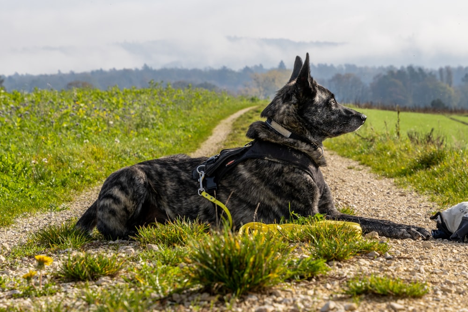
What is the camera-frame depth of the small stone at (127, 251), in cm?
435.2
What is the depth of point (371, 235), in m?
4.953
